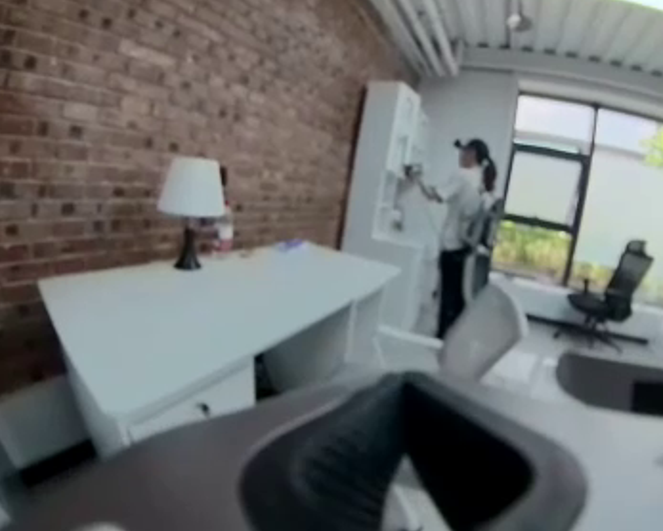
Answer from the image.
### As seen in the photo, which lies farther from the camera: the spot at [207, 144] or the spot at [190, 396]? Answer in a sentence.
That would be the spot at [207, 144].

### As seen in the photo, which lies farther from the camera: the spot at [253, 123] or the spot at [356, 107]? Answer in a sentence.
That would be the spot at [356, 107].

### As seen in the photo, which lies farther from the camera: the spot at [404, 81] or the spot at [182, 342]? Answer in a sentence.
That would be the spot at [404, 81].

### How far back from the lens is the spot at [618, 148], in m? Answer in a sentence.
That's 1.97 m.

